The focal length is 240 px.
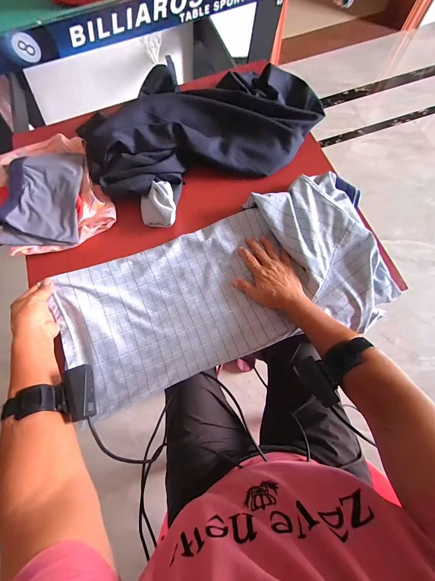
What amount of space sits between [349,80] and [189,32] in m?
0.889

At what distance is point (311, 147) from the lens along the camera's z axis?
53.5cm

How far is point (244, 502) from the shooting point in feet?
0.914

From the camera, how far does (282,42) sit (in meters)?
1.302

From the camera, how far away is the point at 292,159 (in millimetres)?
536

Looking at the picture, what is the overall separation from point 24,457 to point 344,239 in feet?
1.862

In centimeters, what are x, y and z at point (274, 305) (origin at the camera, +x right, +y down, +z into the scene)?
(10.1, 2.7, 42.2)

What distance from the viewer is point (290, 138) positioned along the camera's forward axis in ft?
1.671

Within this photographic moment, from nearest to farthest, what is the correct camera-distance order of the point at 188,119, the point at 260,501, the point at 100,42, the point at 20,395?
the point at 260,501 → the point at 20,395 → the point at 188,119 → the point at 100,42

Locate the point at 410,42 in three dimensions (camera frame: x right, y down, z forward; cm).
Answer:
(114.1, -146.1, 140.2)

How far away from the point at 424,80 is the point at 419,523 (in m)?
2.043

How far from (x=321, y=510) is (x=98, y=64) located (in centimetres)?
176.9

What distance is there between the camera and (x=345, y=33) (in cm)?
139.2

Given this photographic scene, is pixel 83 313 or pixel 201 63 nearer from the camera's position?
pixel 83 313

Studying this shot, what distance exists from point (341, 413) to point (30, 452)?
48.5cm

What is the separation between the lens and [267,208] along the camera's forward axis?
462 mm

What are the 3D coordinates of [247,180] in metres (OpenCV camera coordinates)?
(0.070, -0.254, 0.549)

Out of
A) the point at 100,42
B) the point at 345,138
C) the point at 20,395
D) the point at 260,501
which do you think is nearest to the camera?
the point at 260,501

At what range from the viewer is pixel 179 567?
0.214 metres

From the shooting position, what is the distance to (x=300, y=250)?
1.433ft

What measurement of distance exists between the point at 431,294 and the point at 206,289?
994 millimetres

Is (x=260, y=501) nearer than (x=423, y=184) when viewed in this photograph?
Yes

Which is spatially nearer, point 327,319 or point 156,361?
point 327,319
